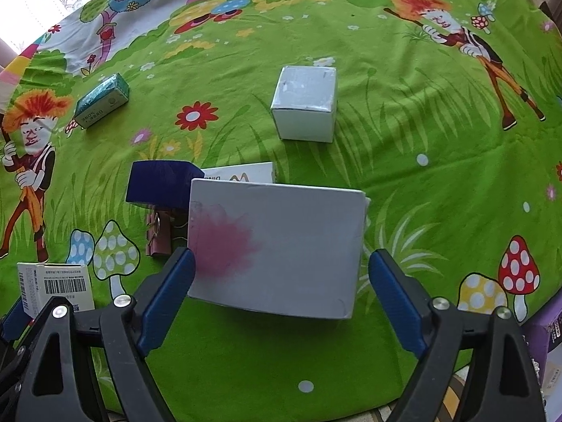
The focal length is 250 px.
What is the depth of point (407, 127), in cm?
17.7
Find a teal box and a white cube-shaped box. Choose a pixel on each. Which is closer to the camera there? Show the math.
Teal box: pixel (110, 94), depth ≈ 21.0 cm
White cube-shaped box: pixel (304, 105), depth ≈ 15.2 cm
Compare the depths: 15.2 < 21.0
Answer: white cube-shaped box
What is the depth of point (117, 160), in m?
0.201
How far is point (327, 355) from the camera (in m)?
0.127
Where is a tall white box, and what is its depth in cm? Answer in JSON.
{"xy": [272, 248], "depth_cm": 11.5}
